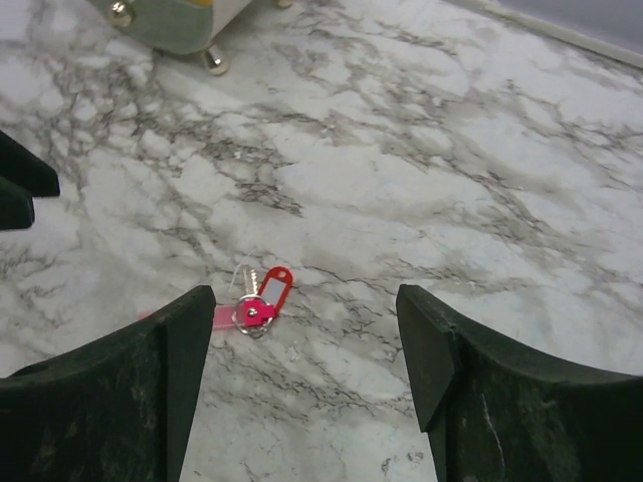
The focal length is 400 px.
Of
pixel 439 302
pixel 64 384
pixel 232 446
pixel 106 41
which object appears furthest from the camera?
pixel 106 41

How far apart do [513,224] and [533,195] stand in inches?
1.49

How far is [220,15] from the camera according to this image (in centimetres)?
34.7

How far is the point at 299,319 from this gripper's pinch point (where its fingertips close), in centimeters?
16.6

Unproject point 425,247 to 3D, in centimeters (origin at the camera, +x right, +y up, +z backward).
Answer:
(8.6, -0.4, -33.2)

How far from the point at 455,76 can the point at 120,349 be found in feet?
1.388

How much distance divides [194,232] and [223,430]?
0.528ft

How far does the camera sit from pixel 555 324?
30.3 cm

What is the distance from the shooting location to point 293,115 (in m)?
0.394

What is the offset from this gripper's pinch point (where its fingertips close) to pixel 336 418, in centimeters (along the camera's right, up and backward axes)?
(1.6, -10.6, -13.0)

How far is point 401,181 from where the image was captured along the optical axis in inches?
14.15

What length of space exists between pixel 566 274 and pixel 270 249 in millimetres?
243

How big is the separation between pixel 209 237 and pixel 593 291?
318 millimetres

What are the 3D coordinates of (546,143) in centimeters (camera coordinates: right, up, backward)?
(21.2, 9.5, -37.4)

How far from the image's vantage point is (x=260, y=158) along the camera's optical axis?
37.3 cm

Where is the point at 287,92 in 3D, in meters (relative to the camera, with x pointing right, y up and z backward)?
(-0.037, 0.155, -0.407)

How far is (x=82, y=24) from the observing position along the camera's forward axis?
0.459 meters

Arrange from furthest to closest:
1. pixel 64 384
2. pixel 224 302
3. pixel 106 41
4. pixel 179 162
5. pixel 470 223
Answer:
pixel 106 41 → pixel 179 162 → pixel 470 223 → pixel 224 302 → pixel 64 384

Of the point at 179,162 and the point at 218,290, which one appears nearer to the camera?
the point at 218,290

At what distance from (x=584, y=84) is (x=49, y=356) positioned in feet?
1.811

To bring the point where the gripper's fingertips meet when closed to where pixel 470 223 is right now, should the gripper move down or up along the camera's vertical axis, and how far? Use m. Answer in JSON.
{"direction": "up", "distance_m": 0.035}

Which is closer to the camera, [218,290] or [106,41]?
[218,290]

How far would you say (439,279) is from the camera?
32.0 cm

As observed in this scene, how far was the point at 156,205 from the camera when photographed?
1.165ft

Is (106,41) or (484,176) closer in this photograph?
(484,176)

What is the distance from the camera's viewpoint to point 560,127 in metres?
0.382

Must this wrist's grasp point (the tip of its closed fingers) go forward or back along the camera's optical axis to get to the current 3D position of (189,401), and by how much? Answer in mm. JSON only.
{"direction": "back", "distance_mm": 29}
